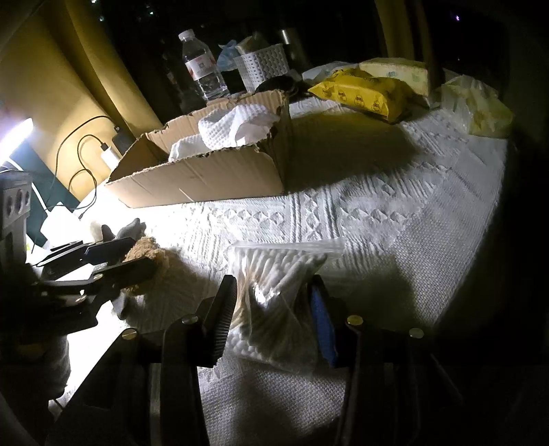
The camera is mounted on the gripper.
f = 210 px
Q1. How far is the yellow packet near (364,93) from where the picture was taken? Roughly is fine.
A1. 23 cm

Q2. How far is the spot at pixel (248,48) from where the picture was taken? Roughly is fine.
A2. 34 cm

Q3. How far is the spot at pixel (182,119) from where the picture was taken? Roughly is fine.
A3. 27 cm

